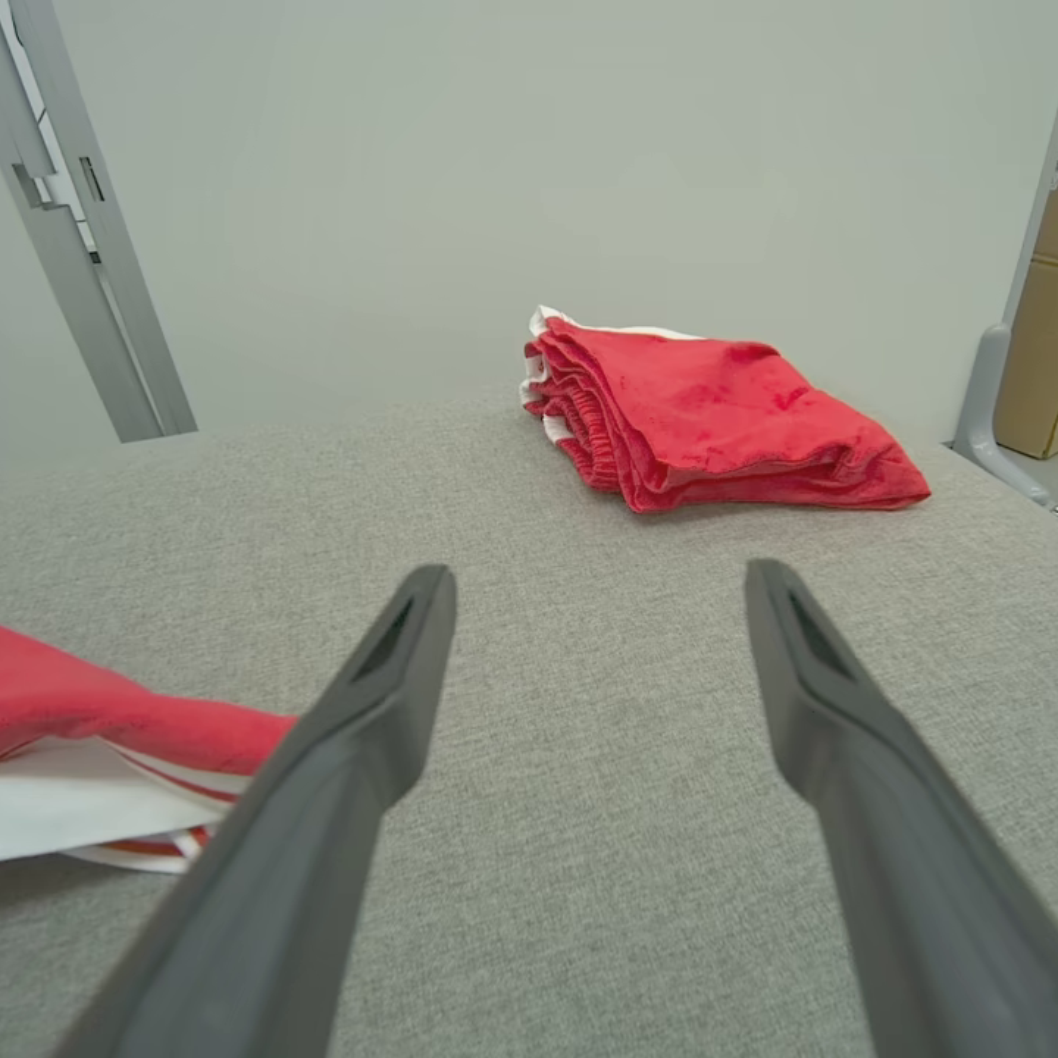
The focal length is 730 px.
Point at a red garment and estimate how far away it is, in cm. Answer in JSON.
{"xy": [686, 420], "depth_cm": 33.2}
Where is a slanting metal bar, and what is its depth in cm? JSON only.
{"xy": [40, 41], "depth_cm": 54.4}
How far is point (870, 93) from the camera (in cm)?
72.1
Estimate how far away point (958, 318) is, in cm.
89.6
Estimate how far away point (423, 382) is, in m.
0.76
